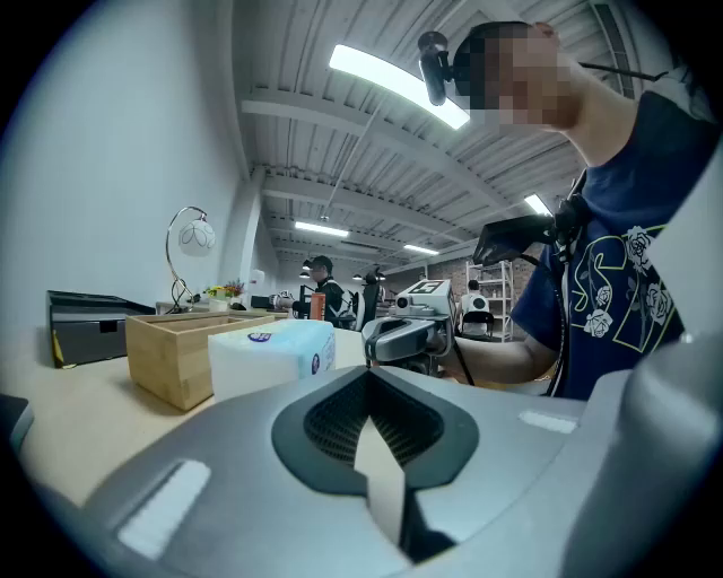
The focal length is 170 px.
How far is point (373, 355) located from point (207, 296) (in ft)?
5.444

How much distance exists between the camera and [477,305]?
258.4 centimetres

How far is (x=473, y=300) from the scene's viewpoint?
8.605 feet

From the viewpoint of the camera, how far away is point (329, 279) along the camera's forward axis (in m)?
1.635

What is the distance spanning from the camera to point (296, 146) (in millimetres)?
2059

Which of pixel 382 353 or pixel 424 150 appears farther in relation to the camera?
pixel 424 150

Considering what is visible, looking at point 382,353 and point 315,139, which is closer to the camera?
point 382,353

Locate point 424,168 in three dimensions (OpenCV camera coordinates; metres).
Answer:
(1.024, -2.009, 2.450)

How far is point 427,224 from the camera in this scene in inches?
147.65

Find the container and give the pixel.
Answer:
[182,350]

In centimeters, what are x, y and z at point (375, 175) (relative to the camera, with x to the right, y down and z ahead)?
(21.7, -201.1, 273.3)

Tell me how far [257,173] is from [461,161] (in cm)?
331.7

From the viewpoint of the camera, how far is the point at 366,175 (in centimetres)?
274.3

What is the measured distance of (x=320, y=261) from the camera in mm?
1592

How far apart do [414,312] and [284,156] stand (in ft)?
10.658

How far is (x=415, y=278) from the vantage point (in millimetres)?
5035

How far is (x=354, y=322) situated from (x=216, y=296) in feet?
4.140

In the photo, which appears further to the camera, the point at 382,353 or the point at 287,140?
the point at 287,140

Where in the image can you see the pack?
(271, 352)
